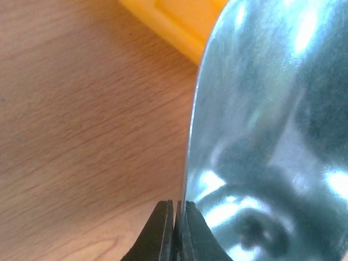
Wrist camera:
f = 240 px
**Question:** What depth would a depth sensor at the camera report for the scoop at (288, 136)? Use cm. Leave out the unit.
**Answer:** 14.0

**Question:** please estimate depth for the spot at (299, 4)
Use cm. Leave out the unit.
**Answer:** 12.7

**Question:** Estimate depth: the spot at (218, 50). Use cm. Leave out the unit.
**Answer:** 11.6

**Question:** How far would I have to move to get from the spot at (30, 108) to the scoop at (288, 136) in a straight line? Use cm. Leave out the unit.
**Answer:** 14.1

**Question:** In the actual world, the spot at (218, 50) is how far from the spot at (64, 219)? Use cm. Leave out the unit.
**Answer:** 11.3

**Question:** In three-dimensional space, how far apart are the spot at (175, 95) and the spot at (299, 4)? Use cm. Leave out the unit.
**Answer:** 8.3

